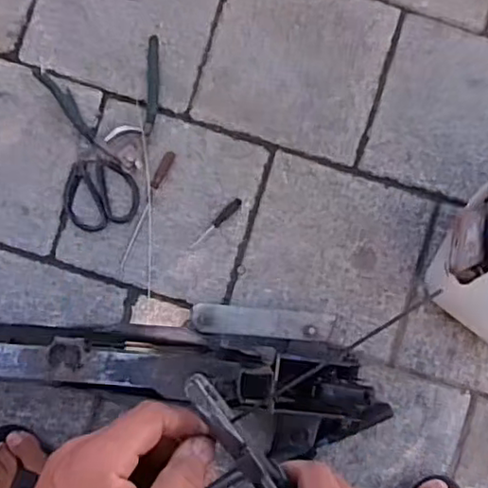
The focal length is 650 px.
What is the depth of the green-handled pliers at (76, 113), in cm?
89.0
